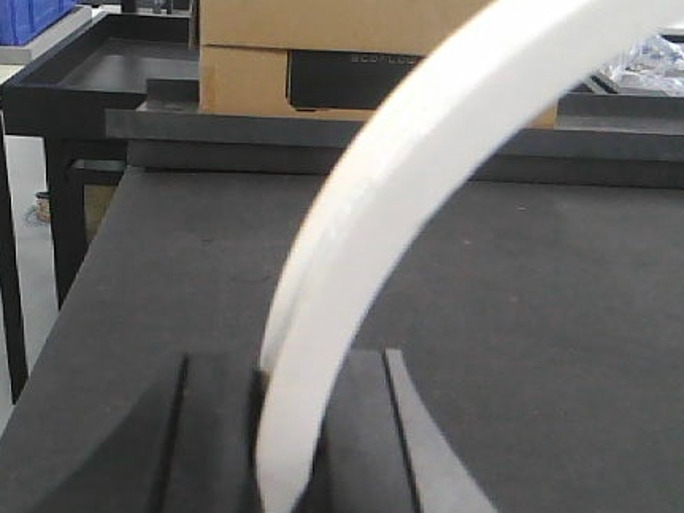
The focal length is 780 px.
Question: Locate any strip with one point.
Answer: (464, 88)

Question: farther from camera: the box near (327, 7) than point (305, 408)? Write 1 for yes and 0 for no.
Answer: 1

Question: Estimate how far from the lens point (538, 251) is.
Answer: The camera depth at point (538, 251) is 0.879 m.

